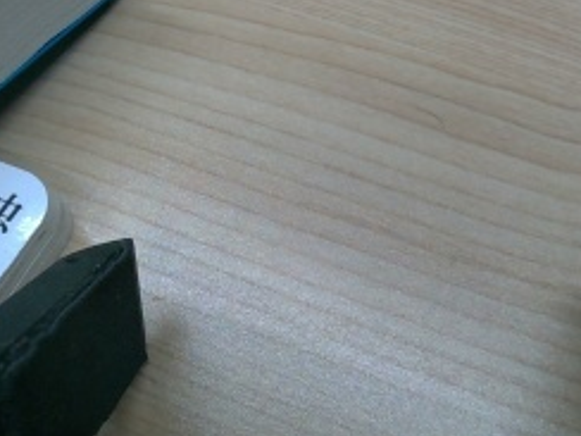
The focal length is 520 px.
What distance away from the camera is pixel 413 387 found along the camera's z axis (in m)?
0.093

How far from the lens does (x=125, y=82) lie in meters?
0.134

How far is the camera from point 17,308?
67 millimetres

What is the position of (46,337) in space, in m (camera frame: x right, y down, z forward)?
(-0.029, 0.014, 0.064)

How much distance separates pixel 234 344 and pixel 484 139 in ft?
0.239

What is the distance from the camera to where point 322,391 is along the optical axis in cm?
9.4

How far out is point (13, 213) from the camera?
10.4cm

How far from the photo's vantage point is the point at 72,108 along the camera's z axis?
131mm

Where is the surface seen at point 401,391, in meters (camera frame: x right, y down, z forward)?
(0.020, 0.032, 0.093)

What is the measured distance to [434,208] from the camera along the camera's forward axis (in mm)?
111

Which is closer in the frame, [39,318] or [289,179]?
[39,318]

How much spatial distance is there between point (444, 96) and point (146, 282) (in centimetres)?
8.2

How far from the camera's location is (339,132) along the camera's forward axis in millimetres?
122

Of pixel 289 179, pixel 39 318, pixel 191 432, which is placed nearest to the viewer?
pixel 39 318

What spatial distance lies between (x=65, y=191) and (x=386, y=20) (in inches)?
3.61

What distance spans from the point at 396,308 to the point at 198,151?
5.8 centimetres

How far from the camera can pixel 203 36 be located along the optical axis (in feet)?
0.458

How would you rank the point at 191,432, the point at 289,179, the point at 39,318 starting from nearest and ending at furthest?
the point at 39,318 → the point at 191,432 → the point at 289,179

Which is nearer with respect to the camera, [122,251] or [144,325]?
[122,251]

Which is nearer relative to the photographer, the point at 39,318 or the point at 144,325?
the point at 39,318

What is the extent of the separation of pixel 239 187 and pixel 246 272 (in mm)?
21

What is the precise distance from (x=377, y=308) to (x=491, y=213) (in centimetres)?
3.4

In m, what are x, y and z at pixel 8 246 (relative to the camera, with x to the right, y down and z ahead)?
(-0.053, 0.005, 0.101)
